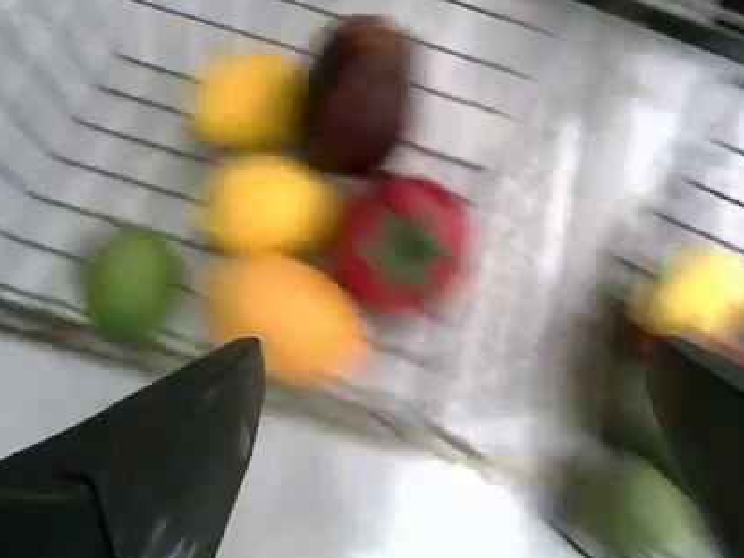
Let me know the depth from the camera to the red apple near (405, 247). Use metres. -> The depth is 0.261 m.
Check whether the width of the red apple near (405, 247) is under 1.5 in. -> No
